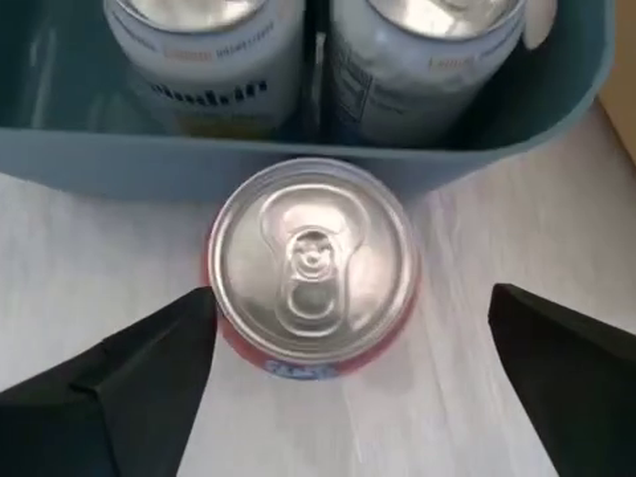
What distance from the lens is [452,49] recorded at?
0.416 feet

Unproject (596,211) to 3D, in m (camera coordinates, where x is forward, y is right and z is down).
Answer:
(0.253, 0.165, -0.016)

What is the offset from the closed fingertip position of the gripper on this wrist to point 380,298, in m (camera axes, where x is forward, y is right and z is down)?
(0.009, 0.007, -0.002)

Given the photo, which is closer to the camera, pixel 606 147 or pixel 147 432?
pixel 147 432

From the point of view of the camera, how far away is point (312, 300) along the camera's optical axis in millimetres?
117

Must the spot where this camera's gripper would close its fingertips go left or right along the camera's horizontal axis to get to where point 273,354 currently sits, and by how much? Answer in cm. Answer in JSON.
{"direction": "left", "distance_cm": 2.2}

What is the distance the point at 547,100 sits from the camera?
141 mm

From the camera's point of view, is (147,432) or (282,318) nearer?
(147,432)

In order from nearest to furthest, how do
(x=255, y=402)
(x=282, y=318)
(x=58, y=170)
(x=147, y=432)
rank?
1. (x=147, y=432)
2. (x=282, y=318)
3. (x=58, y=170)
4. (x=255, y=402)

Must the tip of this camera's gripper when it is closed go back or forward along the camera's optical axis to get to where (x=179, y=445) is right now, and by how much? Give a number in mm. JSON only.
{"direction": "back", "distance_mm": 25}

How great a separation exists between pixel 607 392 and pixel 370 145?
0.429 feet

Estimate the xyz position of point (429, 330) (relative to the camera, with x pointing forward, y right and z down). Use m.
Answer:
(0.240, 0.062, 0.051)

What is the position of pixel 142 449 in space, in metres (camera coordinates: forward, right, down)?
(0.070, -0.029, 0.034)

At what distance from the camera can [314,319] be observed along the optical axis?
11.7 cm

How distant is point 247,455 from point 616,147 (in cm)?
28.0

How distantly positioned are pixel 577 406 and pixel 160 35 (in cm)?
13.3

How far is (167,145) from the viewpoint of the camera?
117 mm

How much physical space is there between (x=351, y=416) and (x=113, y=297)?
148mm

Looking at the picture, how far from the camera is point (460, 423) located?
0.232 meters

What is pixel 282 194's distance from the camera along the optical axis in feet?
0.400

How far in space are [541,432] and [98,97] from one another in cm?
27.0

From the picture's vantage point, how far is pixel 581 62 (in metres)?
0.133

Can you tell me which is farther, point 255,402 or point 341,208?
point 255,402

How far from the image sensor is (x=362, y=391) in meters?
0.234

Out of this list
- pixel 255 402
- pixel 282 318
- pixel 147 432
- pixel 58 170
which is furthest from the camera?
pixel 255 402

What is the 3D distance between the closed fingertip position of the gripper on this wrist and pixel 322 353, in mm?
17
